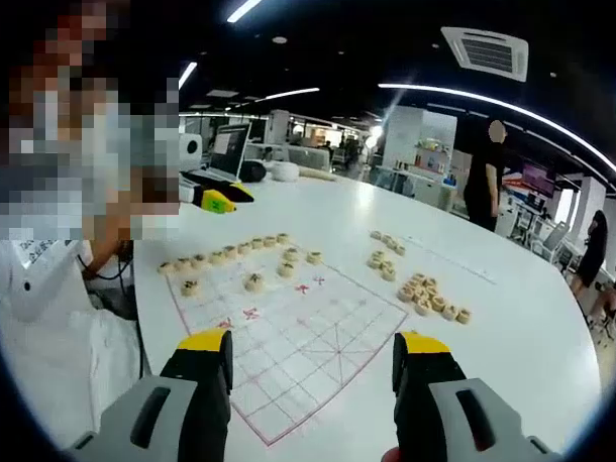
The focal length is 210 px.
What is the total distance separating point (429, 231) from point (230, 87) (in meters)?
5.681

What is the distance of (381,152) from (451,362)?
219.07 inches

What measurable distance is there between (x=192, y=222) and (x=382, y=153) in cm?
529.7

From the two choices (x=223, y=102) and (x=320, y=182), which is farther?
(x=223, y=102)

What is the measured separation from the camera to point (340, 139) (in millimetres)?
5104

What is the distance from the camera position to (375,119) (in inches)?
189.71

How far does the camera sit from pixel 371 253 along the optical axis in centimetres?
42.7

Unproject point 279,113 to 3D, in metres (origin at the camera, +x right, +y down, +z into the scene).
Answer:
(-0.766, -3.085, 4.940)

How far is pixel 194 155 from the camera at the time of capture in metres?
0.307

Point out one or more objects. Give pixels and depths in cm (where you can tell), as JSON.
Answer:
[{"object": "laptop", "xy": [224, 152], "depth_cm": 88.3}, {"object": "roll", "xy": [314, 175], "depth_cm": 119.9}, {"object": "paper chessboard", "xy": [293, 339], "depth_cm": 21.8}, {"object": "white shirt", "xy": [46, 334]}]

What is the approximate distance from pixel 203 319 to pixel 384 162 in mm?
5363

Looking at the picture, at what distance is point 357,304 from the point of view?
0.284m

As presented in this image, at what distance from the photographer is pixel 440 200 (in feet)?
9.100

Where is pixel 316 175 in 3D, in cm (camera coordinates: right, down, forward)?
(4.9, -32.4, 120.0)

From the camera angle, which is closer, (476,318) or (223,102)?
(476,318)

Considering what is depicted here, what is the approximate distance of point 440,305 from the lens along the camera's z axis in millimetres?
268

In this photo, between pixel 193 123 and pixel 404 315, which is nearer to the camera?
pixel 404 315

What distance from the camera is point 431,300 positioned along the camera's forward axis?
11.08 inches
